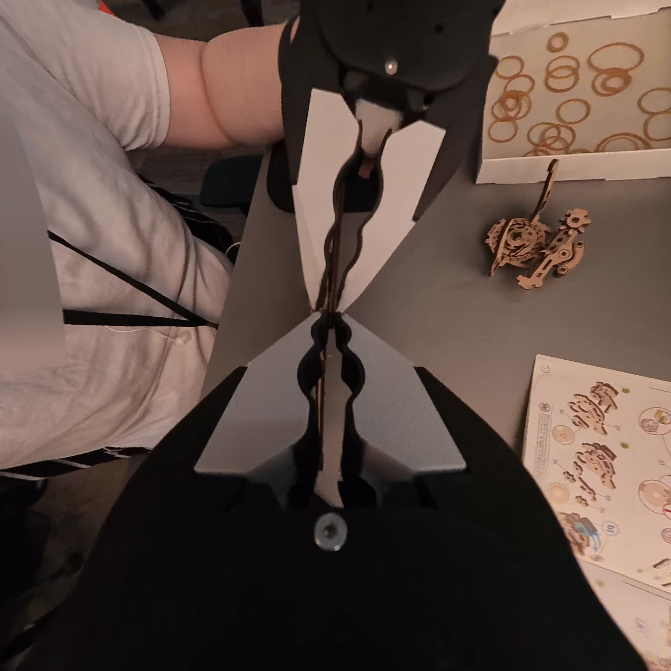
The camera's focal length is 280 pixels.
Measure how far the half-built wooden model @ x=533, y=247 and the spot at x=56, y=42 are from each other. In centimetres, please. 47.1
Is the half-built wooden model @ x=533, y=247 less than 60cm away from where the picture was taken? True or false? True
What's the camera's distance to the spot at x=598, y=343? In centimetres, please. 24.1
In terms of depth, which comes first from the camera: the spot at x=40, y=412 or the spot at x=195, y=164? spot at x=40, y=412
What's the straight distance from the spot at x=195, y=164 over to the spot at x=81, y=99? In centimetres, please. 139.2
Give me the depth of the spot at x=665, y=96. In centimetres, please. 25.9
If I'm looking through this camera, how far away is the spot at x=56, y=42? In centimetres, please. 25.6
